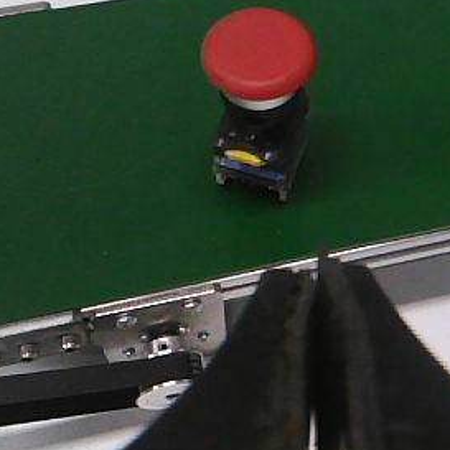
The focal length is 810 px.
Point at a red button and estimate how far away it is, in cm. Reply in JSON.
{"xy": [261, 55], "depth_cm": 25.9}
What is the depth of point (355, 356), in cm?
9.0
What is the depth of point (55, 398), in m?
0.29
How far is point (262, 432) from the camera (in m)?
0.07
